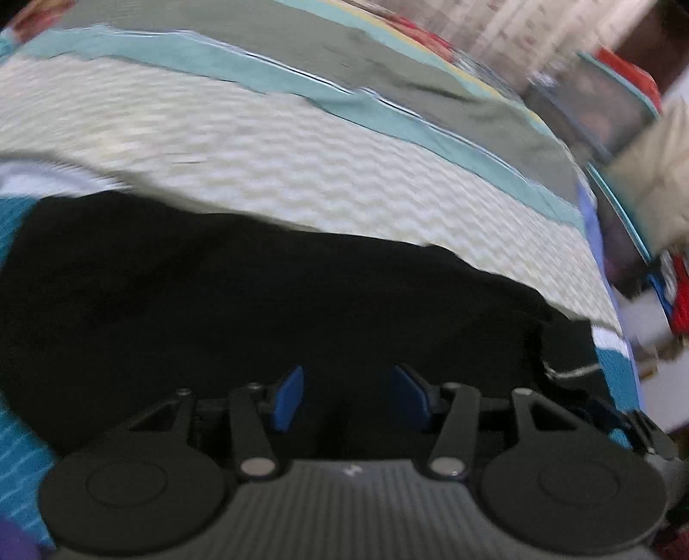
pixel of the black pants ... x=267, y=302
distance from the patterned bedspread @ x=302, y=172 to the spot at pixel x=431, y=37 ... 29.9 inches.
